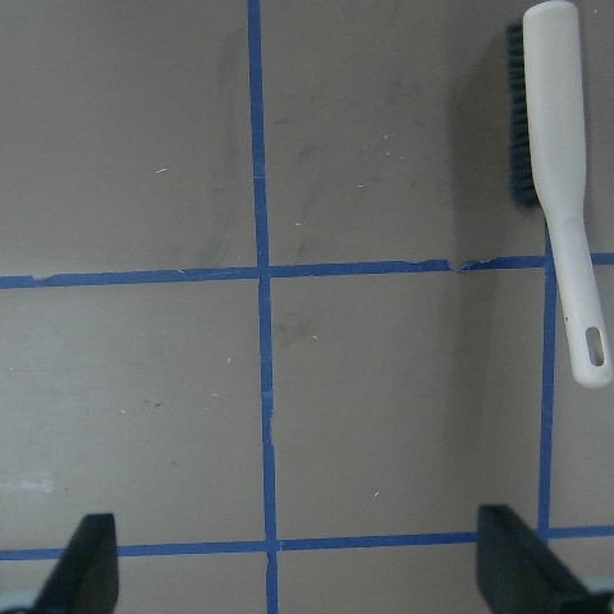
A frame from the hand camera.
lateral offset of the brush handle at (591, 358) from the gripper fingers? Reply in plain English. It's 22.7 cm right.
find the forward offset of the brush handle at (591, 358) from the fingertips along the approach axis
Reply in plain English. Estimated 25.9 cm.
